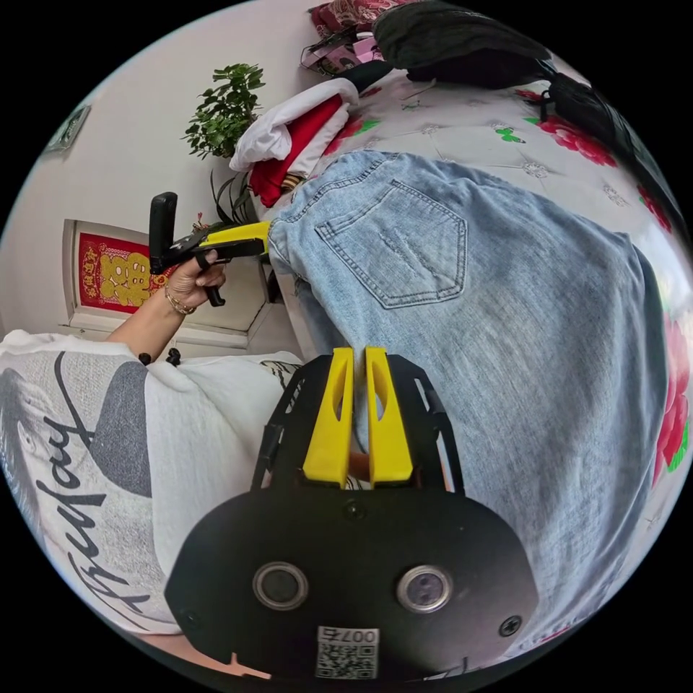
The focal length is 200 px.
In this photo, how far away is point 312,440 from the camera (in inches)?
2.78

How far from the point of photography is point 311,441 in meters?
0.070

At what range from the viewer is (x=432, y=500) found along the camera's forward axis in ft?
0.146

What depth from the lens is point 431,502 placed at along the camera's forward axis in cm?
4.4

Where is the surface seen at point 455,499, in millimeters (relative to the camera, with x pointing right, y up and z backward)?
(32, -41, -43)

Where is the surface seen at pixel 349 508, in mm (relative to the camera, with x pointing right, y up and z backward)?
(2, -42, -46)

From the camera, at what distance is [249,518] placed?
0.041 metres

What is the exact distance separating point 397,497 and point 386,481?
11mm

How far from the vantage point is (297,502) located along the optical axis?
0.153 ft

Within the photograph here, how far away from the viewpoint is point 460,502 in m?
0.043

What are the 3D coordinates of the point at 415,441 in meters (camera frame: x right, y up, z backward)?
(0.026, -0.032, -0.068)

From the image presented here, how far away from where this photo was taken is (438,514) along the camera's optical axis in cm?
4.1

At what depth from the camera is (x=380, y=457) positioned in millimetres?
64
